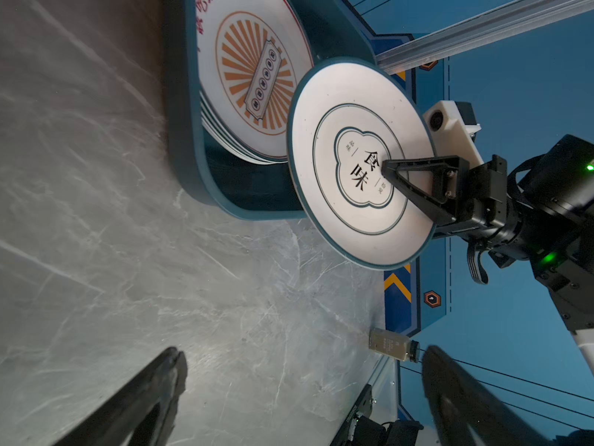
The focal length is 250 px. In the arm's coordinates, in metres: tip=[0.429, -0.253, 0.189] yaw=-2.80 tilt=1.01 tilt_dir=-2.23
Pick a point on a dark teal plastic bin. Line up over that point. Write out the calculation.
Dark teal plastic bin: at (201, 168)
Going straight down, the gripper lands at: (122, 291)
Offset right in the image: about 0.019 m
Offset up in the image: about 0.084 m
Image right, in the arm's axes = (cos(yaw), sin(yaw)) = (cos(-2.80), sin(-2.80)) = (-0.942, -0.335)
Image up, in the arm's axes = (-sin(yaw), cos(yaw)) = (0.335, -0.942)
Move = offset right * image right + offset up * image up = 0.019 * (-0.942, -0.335) + 0.084 * (0.335, -0.942) = (0.010, -0.085) m
Target = tip + move = (0.429, -0.253) + (0.010, -0.085) = (0.439, -0.338) m
Length of the move = sqrt(0.010^2 + (-0.085)^2) = 0.086 m
Lined up before moving (within 0.02 m)? 0.086 >= 0.02, so no
